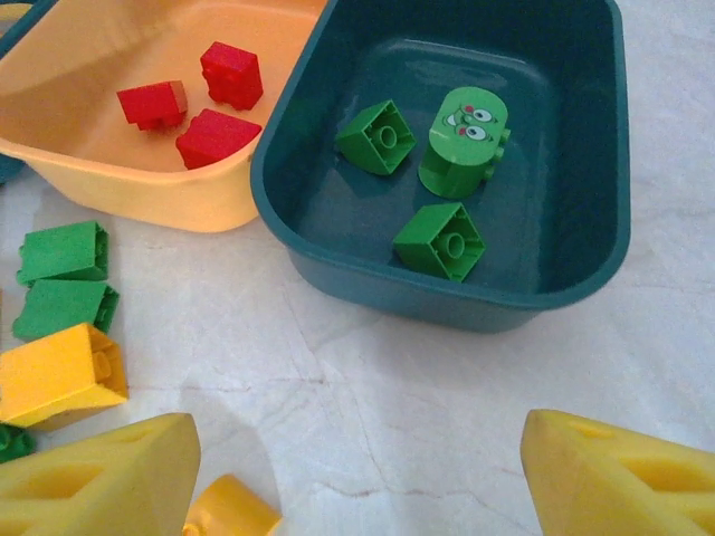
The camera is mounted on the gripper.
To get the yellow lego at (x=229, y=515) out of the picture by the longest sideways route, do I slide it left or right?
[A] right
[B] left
A
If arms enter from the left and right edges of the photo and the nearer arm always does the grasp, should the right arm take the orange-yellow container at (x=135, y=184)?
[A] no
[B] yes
A
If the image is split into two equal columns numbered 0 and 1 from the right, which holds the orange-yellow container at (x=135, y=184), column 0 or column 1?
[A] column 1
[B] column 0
A
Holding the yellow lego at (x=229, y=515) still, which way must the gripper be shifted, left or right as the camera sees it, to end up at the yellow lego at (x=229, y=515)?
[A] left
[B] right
A
